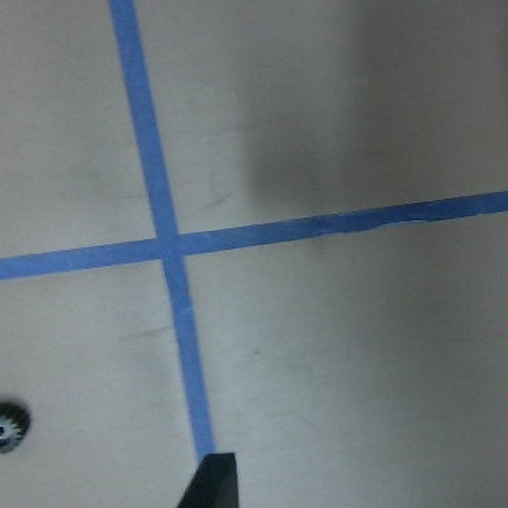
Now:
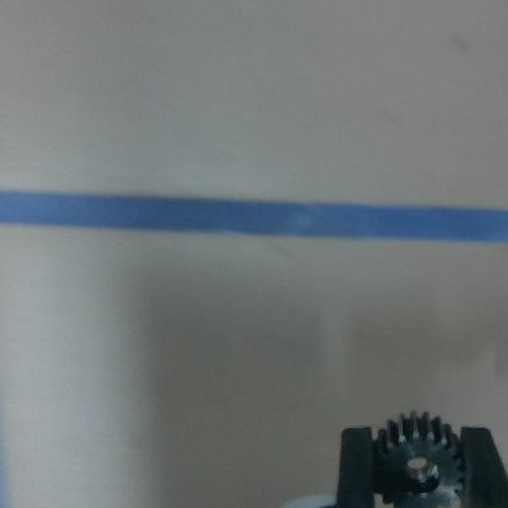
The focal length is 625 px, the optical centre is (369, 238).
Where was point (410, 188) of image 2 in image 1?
out of view
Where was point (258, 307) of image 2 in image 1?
out of view
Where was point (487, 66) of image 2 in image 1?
out of view
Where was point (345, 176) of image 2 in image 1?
out of view
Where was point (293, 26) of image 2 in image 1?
out of view
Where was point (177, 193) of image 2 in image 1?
out of view
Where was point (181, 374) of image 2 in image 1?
out of view
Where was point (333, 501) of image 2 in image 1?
on the gripper
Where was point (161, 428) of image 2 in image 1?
out of view
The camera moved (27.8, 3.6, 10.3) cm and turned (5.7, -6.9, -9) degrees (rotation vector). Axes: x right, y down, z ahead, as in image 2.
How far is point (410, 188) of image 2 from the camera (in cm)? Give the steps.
Match in image 1: out of view, so can't triangulate
Estimated depth ≈ 18.6 cm
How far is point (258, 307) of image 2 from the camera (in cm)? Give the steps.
Match in image 1: out of view, so can't triangulate
Estimated depth ≈ 19.4 cm
